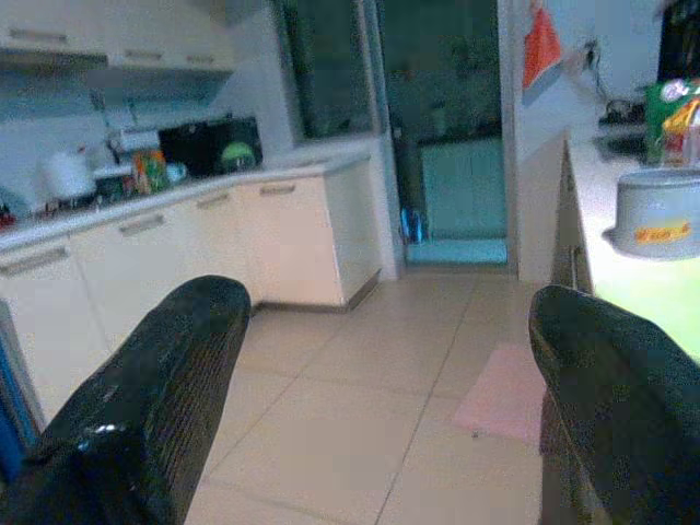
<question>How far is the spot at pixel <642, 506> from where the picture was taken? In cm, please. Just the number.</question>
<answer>6.5</answer>
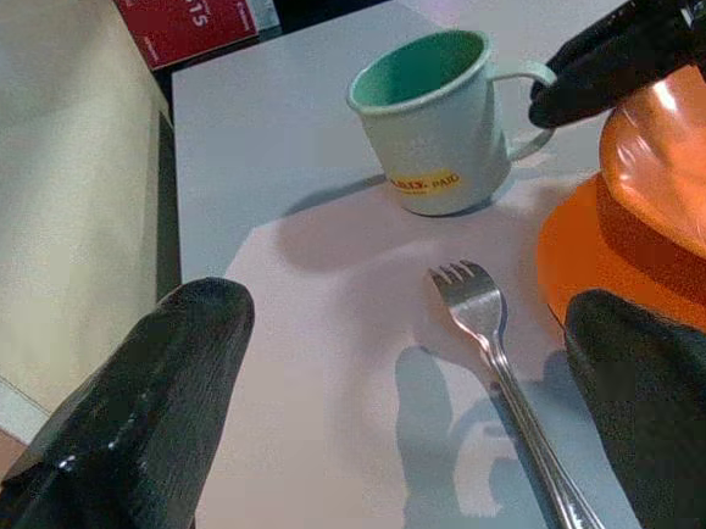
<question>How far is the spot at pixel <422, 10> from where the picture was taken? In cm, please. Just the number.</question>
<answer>57.9</answer>
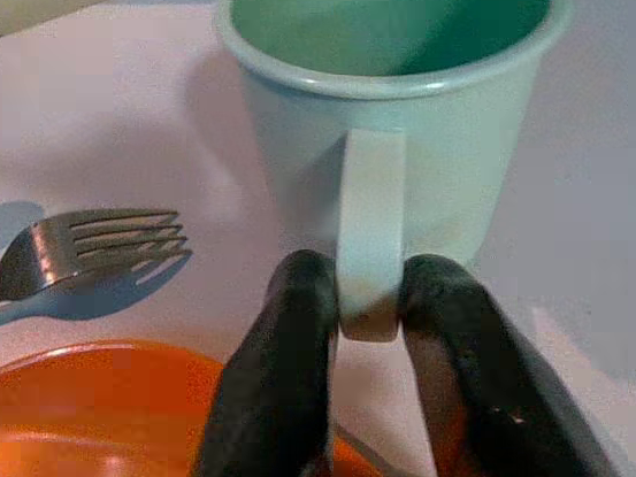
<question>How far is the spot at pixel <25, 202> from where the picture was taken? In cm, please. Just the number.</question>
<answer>18.0</answer>
